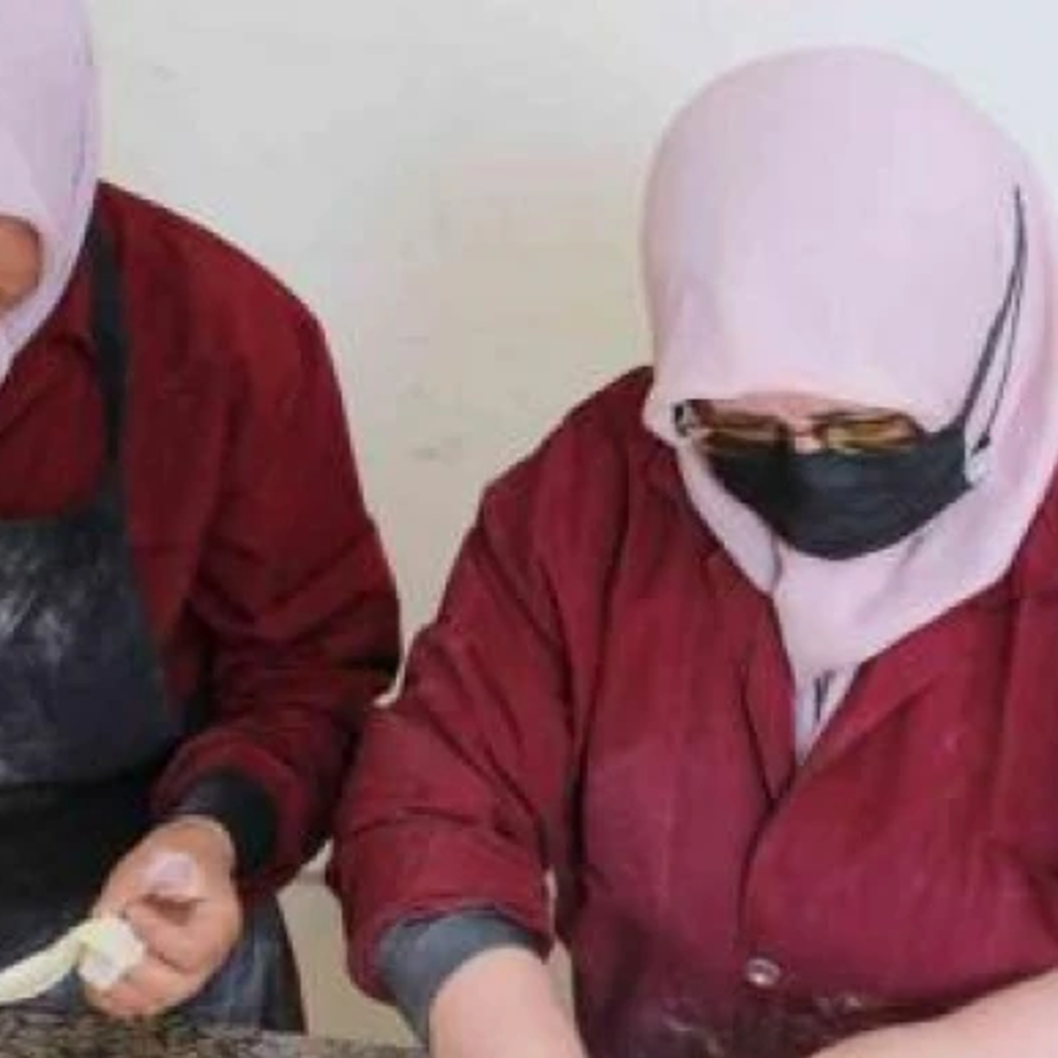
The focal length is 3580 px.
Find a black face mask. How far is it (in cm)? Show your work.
Position in the image: (873, 479)
Endpoints: (775, 531), (1023, 304)
Apparent size = √((1023 - 775)² + (531 - 304)²) = 336 px
Physical size ≈ 18.1 cm
Distance from the camera = focal length × physical size / apparent size = 3580 × 18.1 / 336 = 192.9 cm
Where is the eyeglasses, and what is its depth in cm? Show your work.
Position in the image: (796, 433)
Endpoints: (676, 425), (922, 436)
Apparent size = √((922 - 676)² + (436 - 425)²) = 246 px
Physical size ≈ 13.1 cm
Distance from the camera = focal length × physical size / apparent size = 3580 × 13.1 / 246 = 190.6 cm
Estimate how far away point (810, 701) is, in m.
2.015
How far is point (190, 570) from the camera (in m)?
2.270
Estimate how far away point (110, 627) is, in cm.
227.5
